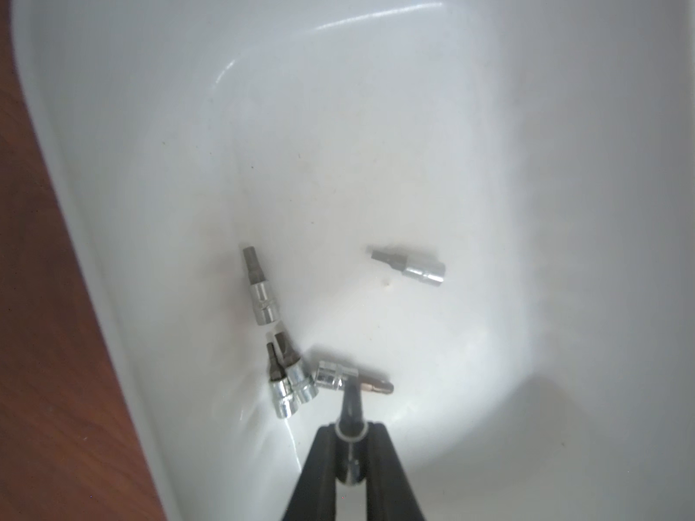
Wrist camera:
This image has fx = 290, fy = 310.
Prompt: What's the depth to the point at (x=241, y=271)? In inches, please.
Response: About 5.7 in

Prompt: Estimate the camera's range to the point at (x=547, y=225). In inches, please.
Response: About 5.3 in

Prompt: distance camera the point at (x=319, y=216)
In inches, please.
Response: About 5.7 in

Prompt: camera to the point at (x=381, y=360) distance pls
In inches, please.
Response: About 6.0 in

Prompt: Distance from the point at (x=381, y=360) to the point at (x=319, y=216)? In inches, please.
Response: About 3.0 in

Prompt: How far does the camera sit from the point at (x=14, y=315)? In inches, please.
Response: About 6.2 in

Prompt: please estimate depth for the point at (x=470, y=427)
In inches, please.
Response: About 6.0 in

